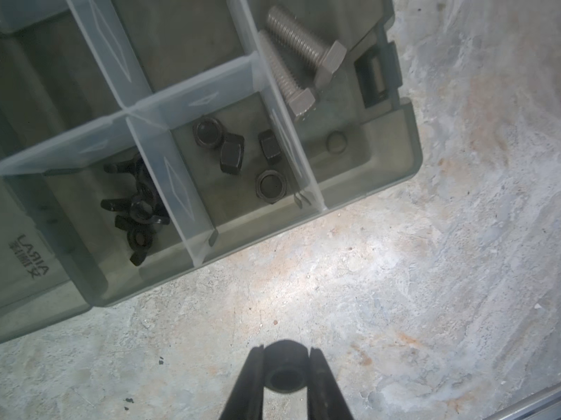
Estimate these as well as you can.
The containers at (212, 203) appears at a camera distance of 0.170 metres.
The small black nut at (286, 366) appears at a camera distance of 0.085 metres.
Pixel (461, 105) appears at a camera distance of 0.173 metres.
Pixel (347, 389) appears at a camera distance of 0.214 metres.
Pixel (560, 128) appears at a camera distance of 0.183 metres.
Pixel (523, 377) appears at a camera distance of 0.231 metres.
